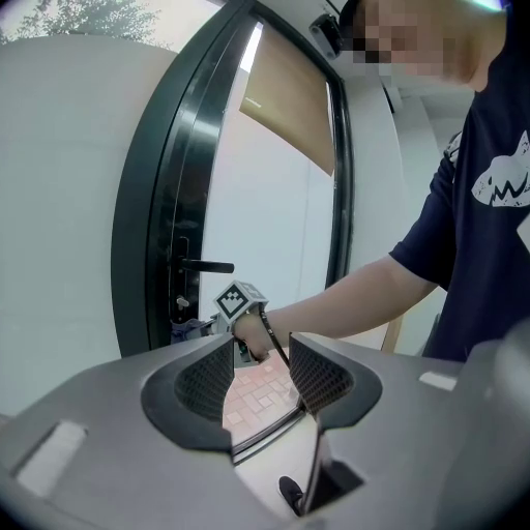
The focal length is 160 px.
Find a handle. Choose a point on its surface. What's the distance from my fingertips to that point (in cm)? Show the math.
Where the fingertips would meet: pixel (269, 334), depth ≈ 11.0 cm
Handle: pixel (204, 267), depth ≈ 31.2 cm
Ahead = object depth − fingertip depth = 31.2 − 11.0 = 20.2 cm
Right of the fingertips ≈ -11.9 cm
Down from the fingertips ≈ -4.3 cm
Total distance = √(ahead² + right² + down²) = √(20.2² + (-11.9)² + (-4.3)²) = 23.8 cm
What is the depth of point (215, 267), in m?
0.324
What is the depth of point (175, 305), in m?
0.321
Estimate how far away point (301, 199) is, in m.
0.584
